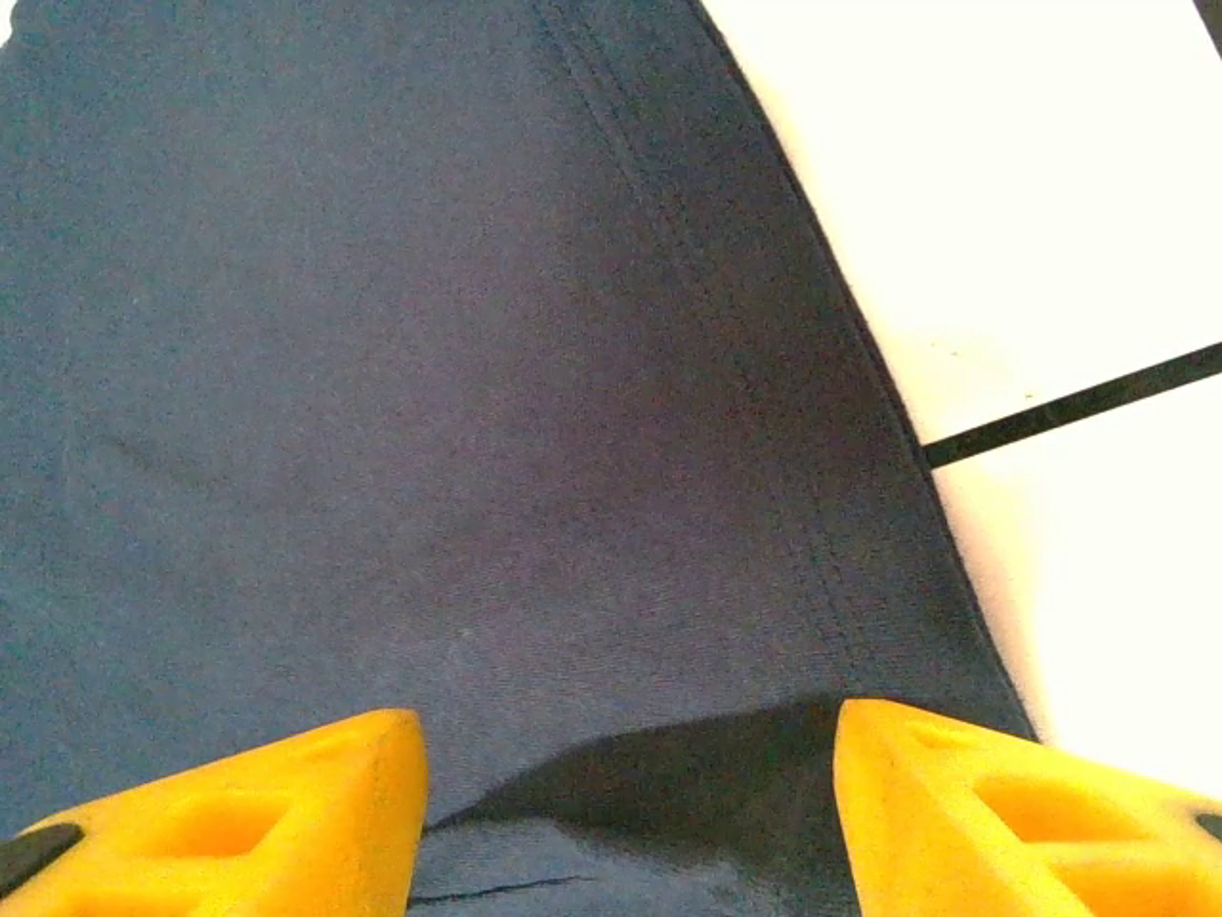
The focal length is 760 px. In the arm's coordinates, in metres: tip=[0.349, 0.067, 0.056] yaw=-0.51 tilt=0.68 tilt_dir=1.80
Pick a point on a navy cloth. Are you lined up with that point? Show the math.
Navy cloth: pixel (443, 377)
Where the gripper would land, going straight down: (746, 666)
Offset right in the image ≈ -0.066 m
Offset up in the image ≈ 0.056 m
Image right, in the arm's axes = (cos(yaw), sin(yaw)) = (cos(-0.51), sin(-0.51)) = (0.873, -0.488)
Image up, in the arm's axes = (-sin(yaw), cos(yaw)) = (0.488, 0.873)
Move = offset right × image right + offset up × image up = -0.066 × (0.873, -0.488) + 0.056 × (0.488, 0.873) = (-0.030, 0.081) m
New position = tip + move = (0.349, 0.067) + (-0.030, 0.081) = (0.319, 0.148) m
Length of the move = √((-0.030)² + 0.081²) = 0.086 m
Lined up (within 0.02 m)? 0.086 ≥ 0.02, so no
